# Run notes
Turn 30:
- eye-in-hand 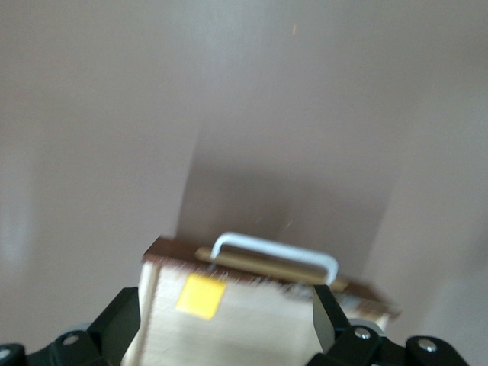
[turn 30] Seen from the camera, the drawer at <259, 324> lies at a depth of 43.0 cm.
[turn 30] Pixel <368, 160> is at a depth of 49.7 cm.
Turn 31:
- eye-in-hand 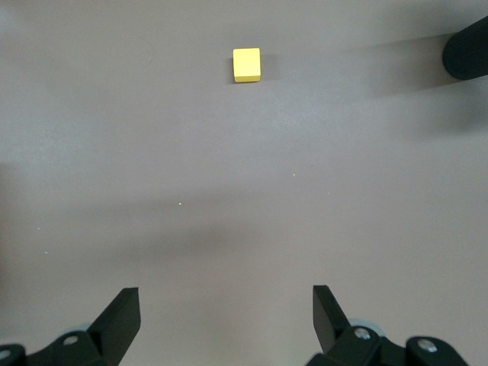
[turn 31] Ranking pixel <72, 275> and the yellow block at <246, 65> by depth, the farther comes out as pixel <72, 275>.
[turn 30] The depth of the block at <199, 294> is 36.6 cm.
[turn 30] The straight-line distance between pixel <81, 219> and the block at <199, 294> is 27.8 cm.
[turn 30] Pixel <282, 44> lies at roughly 45.2 cm from the camera.
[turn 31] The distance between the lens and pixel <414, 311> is 64.8 cm.
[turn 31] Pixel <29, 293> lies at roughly 65.1 cm from the camera.
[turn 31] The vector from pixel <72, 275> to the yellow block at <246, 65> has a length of 58.0 cm.
